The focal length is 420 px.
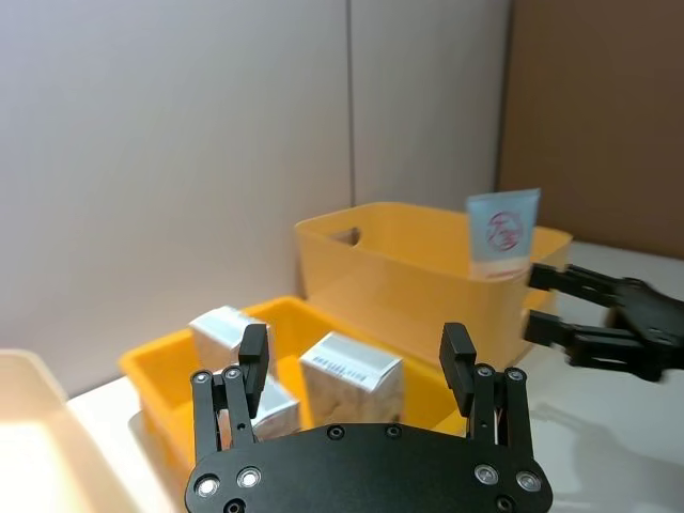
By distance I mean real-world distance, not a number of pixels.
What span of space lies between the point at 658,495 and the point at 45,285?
0.522 meters

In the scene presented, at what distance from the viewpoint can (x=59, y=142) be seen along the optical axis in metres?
0.356

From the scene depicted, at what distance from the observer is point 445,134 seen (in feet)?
2.540

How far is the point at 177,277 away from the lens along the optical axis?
0.464m

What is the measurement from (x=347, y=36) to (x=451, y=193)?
0.388 metres

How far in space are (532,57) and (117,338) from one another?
855 millimetres

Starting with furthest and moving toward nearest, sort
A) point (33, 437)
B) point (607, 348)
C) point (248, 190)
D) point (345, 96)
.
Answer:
point (345, 96) > point (248, 190) > point (33, 437) > point (607, 348)

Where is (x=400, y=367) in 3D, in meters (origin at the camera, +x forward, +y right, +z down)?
(0.278, 0.039, 0.072)

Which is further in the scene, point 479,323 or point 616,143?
point 616,143

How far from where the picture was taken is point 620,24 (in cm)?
69.6

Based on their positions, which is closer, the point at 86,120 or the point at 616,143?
the point at 86,120

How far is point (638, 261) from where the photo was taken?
0.721m

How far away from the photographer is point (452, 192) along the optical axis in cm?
84.2

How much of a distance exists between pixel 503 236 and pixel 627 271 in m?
0.407

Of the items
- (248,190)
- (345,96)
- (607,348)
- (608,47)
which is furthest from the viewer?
(608,47)

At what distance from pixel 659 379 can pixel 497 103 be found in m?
0.778

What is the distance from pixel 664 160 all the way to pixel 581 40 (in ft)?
0.840

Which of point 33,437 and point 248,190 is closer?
point 33,437

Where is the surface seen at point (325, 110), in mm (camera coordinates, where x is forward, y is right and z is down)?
(563, -21, -198)

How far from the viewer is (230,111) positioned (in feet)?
1.523

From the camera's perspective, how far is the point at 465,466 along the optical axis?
119 mm

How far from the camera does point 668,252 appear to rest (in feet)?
2.403

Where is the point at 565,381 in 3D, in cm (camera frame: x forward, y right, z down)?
(42.2, 22.7, 12.4)
